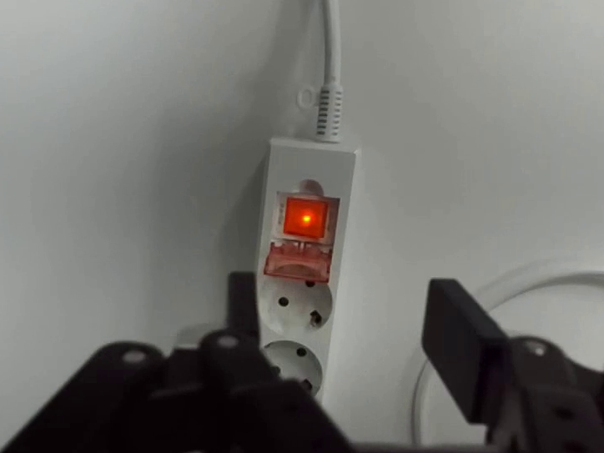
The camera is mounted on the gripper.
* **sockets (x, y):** (295, 309)
